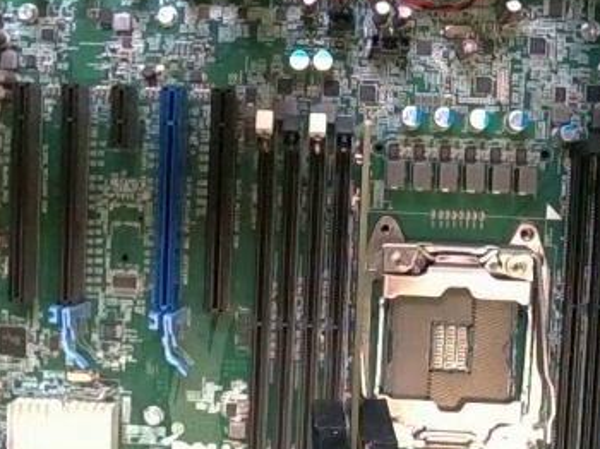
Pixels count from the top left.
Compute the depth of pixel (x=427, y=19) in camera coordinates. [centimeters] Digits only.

27.2

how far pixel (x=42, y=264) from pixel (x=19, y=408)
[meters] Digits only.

0.059

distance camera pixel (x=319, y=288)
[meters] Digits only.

0.274

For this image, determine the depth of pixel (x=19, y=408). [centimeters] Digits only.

27.3

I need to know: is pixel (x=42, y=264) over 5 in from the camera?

Yes.

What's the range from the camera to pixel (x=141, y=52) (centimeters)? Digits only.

27.7

